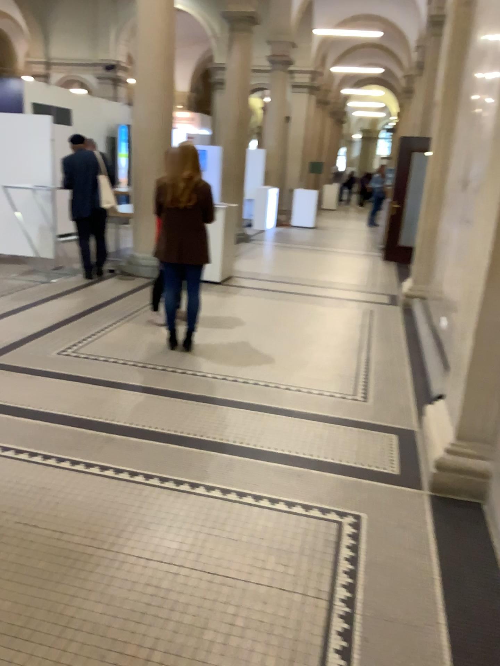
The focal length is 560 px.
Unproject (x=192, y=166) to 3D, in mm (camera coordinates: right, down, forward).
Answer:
(-447, -1262, 4285)

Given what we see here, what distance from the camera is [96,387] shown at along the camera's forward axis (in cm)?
380

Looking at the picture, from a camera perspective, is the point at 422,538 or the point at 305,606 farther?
the point at 422,538

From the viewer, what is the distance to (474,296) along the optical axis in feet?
9.06

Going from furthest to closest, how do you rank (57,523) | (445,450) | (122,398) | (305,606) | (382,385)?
1. (382,385)
2. (122,398)
3. (445,450)
4. (57,523)
5. (305,606)

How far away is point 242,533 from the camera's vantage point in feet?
7.90

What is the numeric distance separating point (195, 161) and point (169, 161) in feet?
0.65

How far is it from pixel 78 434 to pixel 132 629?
146cm

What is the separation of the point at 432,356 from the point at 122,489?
305 centimetres

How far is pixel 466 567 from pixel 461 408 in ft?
2.67

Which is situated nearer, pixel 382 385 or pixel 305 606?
pixel 305 606

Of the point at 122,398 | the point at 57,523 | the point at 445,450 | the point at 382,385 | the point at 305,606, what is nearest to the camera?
the point at 305,606

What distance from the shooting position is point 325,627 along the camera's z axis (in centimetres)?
196

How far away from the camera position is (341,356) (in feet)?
15.5

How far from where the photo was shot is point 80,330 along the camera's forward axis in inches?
192

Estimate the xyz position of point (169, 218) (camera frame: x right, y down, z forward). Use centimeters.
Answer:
(-63, -86, 429)

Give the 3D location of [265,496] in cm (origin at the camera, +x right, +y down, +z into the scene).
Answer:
(7, 80, 268)

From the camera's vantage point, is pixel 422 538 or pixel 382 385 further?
pixel 382 385

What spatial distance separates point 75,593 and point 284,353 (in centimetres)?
291

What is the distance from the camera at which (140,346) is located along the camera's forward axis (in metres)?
4.61

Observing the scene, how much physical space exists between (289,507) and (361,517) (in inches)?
13.3

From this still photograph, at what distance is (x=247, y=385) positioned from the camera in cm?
401

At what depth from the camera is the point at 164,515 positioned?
8.16 feet
